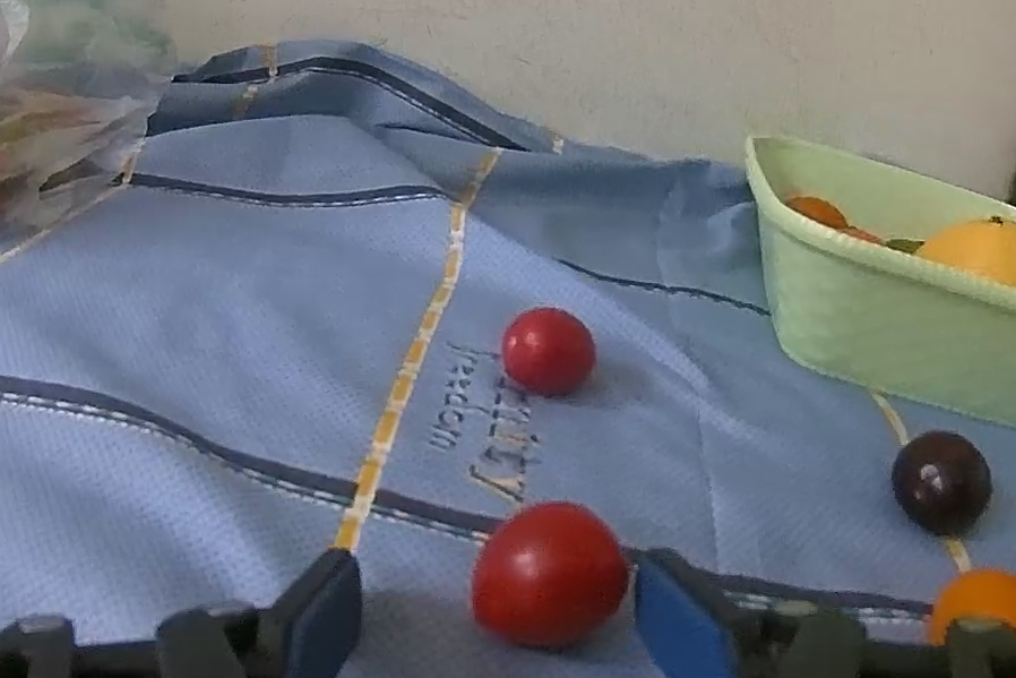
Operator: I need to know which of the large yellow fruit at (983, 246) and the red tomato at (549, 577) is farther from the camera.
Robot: the large yellow fruit
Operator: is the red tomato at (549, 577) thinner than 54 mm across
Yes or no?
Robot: yes
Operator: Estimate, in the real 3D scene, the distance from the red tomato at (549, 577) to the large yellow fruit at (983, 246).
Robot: around 21.4 cm
